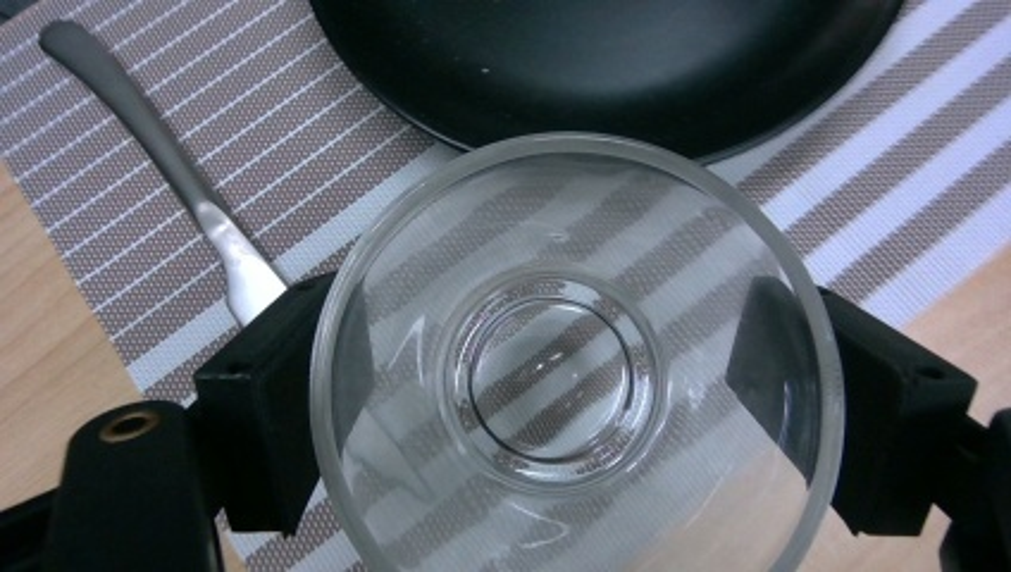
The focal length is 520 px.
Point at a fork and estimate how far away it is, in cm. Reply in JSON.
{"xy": [180, 168], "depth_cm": 18.5}
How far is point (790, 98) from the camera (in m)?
0.165
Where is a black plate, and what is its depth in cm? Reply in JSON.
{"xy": [597, 60], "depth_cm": 18.4}
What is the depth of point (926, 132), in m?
0.179
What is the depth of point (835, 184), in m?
0.177
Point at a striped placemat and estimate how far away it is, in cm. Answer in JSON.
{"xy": [907, 153], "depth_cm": 17.8}
